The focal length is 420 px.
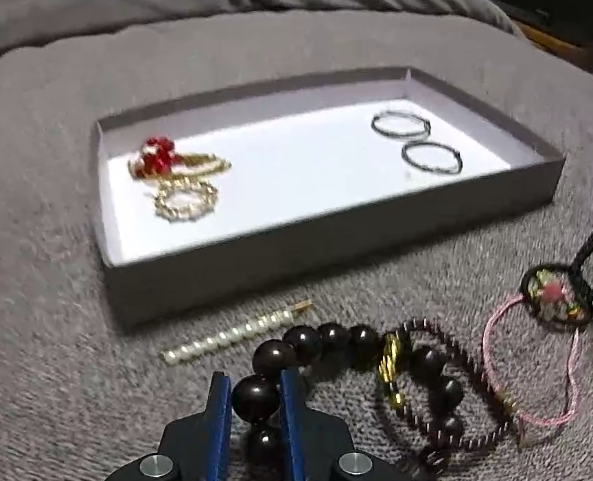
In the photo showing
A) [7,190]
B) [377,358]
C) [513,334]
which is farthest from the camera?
[7,190]

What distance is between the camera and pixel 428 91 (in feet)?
1.215

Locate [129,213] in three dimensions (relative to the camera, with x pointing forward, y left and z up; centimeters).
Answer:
(24.7, 10.2, 1.8)

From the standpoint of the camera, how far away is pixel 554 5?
1.228m

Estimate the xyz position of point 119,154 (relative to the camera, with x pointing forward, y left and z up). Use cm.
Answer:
(30.8, 13.8, 7.0)

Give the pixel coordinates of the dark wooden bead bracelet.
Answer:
(326, 339)

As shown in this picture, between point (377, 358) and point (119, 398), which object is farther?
point (377, 358)

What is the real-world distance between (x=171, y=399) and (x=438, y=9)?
102.8 centimetres

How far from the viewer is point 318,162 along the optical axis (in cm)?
29.6

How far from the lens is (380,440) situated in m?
0.143

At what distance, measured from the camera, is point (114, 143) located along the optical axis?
0.304m

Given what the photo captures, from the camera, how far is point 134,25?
0.679 meters

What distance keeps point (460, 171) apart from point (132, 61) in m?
0.447

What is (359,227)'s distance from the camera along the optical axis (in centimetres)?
19.6

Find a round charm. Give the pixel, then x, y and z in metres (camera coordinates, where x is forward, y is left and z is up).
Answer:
(556, 298), at (0.190, -0.137, -0.027)

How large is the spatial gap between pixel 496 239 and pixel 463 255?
0.031 meters

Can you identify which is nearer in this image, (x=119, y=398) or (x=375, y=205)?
(x=119, y=398)

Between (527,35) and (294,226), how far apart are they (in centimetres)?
158.9

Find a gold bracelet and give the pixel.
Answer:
[184, 198]

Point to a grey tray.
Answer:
(326, 238)

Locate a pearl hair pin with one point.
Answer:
[233,335]

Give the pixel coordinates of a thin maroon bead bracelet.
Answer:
(456, 424)

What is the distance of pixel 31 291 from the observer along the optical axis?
188mm
